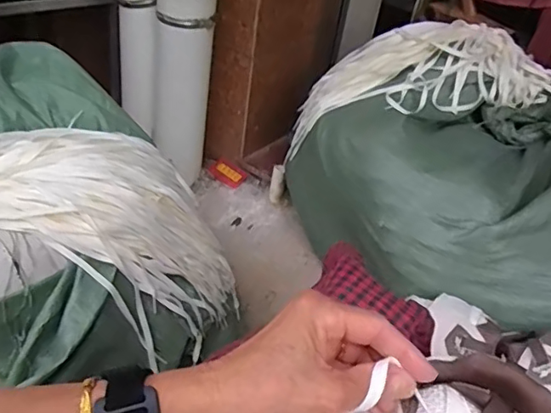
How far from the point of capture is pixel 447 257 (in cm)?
75.1

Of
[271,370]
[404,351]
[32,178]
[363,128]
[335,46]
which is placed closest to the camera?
[271,370]

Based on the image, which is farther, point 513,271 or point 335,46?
point 335,46

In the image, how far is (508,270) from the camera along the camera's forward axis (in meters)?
0.74

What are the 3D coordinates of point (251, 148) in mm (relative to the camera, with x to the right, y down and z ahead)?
(-56, -131, 1218)

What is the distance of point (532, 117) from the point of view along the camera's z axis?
918 millimetres

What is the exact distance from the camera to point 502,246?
0.73 m

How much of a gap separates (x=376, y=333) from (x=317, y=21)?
948mm

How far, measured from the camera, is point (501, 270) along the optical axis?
0.74m

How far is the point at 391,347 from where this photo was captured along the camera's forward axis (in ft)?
1.09

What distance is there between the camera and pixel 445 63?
0.93 meters

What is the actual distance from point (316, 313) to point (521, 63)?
2.714ft

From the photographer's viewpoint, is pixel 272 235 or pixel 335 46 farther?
pixel 335 46

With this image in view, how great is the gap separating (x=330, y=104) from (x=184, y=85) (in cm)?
31.4

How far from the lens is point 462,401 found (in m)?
0.35

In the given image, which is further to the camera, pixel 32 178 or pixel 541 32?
pixel 541 32

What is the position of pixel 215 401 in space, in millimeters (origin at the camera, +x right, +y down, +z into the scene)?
(-33, 108, 297)

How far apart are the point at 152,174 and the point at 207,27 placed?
39.8 cm

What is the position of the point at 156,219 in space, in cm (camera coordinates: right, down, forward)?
(-15.3, 1.7, 68.5)

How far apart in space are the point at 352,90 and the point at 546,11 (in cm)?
51.4

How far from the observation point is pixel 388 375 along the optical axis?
328 mm

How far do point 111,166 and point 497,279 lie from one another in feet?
1.74

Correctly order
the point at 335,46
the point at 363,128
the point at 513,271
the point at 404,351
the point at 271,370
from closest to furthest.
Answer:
1. the point at 271,370
2. the point at 404,351
3. the point at 513,271
4. the point at 363,128
5. the point at 335,46
